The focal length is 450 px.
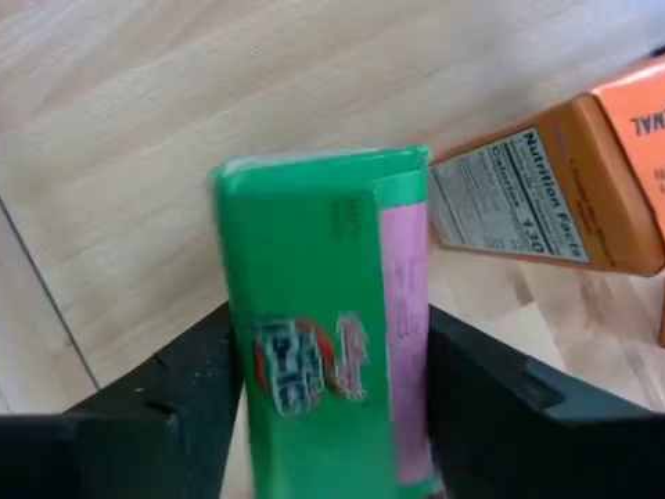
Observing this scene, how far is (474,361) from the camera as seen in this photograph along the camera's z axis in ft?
0.255

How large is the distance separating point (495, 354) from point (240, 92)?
17.2 centimetres

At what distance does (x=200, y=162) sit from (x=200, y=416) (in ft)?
0.520

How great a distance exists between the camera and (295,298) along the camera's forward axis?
83mm

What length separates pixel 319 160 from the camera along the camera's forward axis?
84mm

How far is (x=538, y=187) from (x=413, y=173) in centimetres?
5.1

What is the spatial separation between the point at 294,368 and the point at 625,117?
8.4cm

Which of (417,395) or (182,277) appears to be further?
(182,277)

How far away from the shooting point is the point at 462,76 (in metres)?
0.220

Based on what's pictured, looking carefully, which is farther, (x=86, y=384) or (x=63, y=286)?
(x=86, y=384)

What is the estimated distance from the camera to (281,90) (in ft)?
0.691

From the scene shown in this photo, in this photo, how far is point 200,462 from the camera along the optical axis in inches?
2.75

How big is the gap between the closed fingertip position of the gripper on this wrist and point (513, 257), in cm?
7.0

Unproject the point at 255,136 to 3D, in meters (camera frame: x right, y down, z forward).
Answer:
(-0.036, -0.052, 0.210)

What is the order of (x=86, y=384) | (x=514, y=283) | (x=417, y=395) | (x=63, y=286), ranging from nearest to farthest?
(x=417, y=395) → (x=63, y=286) → (x=86, y=384) → (x=514, y=283)

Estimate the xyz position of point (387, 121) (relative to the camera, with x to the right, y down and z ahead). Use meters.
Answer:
(0.025, -0.060, 0.217)

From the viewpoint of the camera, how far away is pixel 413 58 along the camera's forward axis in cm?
21.8

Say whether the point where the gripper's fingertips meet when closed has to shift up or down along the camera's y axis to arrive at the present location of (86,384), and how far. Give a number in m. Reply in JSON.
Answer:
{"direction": "down", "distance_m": 0.057}

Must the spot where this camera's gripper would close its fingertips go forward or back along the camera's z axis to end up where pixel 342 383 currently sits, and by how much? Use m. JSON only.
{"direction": "back", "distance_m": 0.022}

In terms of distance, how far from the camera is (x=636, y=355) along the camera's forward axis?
28.3 cm

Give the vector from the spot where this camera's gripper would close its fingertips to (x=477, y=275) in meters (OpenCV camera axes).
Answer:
(0.081, -0.004, 0.160)

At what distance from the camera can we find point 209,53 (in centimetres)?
20.6

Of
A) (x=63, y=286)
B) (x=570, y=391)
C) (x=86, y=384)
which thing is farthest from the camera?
(x=86, y=384)

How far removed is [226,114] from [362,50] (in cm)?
7.0

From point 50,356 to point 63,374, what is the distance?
0.012 metres

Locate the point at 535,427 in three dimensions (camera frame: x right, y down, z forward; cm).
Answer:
(2.7, 2.4, 6.3)
